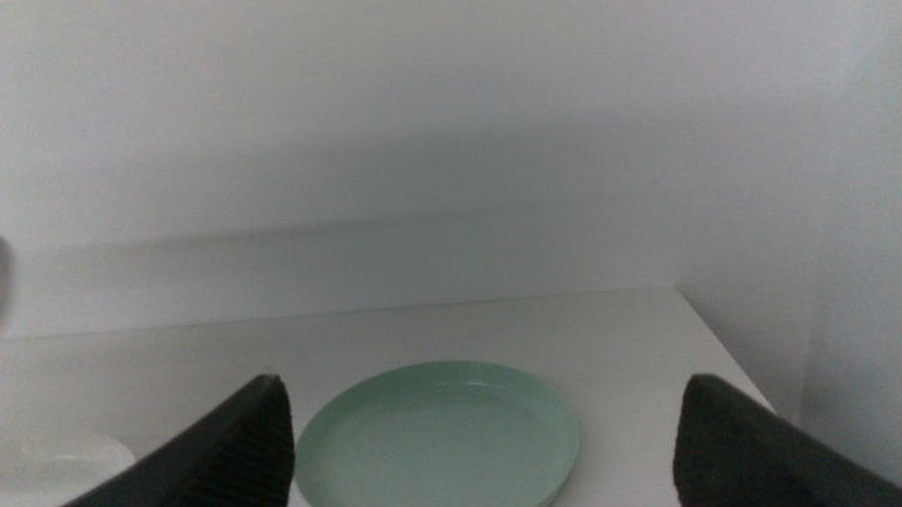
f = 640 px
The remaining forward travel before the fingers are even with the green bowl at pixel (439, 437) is 27.9 cm.
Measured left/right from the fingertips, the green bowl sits 1.7 cm left.
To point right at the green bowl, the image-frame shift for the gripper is down.
